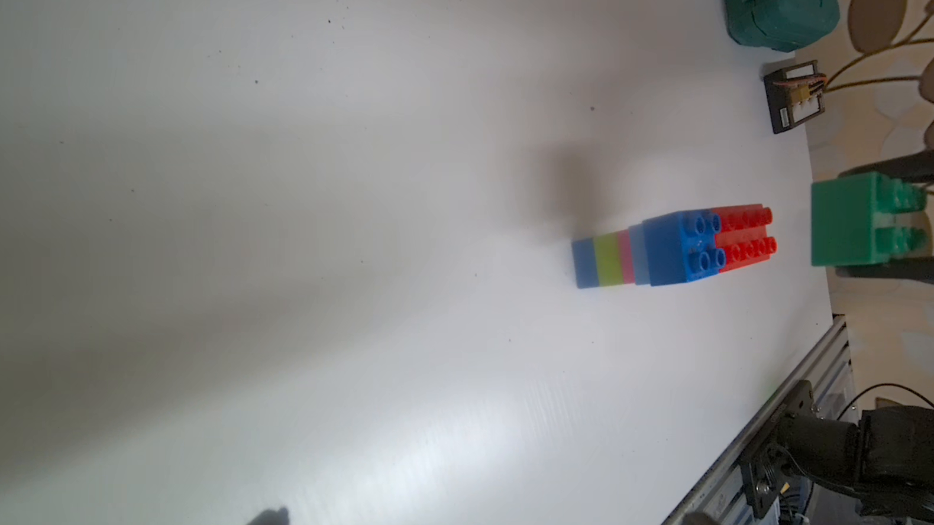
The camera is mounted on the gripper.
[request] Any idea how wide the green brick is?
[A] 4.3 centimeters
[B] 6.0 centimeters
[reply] [A]
